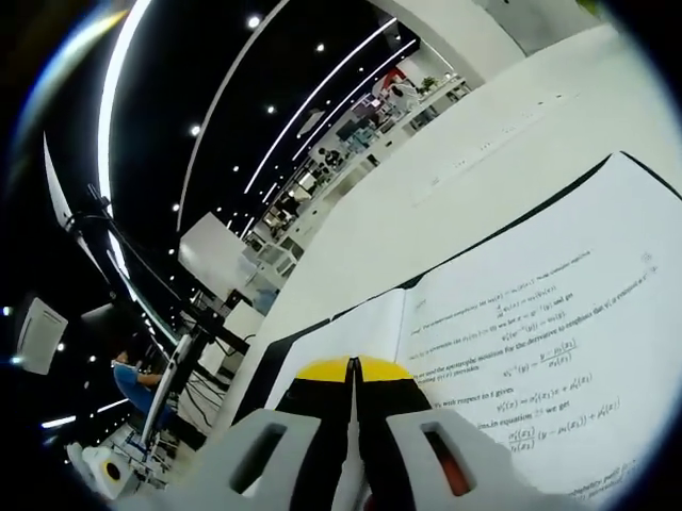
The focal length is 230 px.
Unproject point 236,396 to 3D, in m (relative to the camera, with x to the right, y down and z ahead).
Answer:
(-0.208, 0.248, 0.318)

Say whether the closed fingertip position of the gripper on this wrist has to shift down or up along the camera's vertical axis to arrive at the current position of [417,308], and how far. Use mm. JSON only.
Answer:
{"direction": "up", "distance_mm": 31}

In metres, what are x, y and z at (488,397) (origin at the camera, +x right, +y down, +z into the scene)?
(0.055, 0.054, 0.064)

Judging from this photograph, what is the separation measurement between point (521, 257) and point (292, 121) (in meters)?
5.38

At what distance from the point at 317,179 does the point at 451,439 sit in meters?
5.58

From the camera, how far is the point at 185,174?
263.5 cm

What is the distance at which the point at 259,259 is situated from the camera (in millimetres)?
3244

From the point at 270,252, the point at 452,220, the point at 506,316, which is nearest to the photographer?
the point at 506,316

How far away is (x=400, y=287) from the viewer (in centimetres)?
18.7

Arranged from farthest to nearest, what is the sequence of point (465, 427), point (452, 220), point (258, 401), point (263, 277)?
1. point (263, 277)
2. point (258, 401)
3. point (452, 220)
4. point (465, 427)

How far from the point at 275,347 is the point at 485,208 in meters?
0.34

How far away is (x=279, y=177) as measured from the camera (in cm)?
527.9

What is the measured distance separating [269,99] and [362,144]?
2.61 metres

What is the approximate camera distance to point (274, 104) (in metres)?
3.41

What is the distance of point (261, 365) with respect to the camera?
0.32 metres

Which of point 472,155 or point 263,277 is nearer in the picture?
point 472,155

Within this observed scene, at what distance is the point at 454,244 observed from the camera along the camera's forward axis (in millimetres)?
166

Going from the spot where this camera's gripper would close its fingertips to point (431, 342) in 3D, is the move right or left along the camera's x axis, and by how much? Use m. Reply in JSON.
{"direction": "right", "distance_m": 0.040}

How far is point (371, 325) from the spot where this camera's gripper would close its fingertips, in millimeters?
48

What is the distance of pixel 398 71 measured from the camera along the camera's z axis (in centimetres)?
481.0

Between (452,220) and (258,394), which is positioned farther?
(258,394)

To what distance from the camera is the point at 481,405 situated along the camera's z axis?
0.211ft

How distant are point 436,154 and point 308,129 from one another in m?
6.05

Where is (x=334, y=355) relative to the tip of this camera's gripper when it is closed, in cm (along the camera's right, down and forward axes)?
(-1.8, 2.1, 6.0)

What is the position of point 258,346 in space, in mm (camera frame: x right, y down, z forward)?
(-193, 181, 424)

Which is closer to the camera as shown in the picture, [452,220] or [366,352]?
[366,352]

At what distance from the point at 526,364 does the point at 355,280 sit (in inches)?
8.74
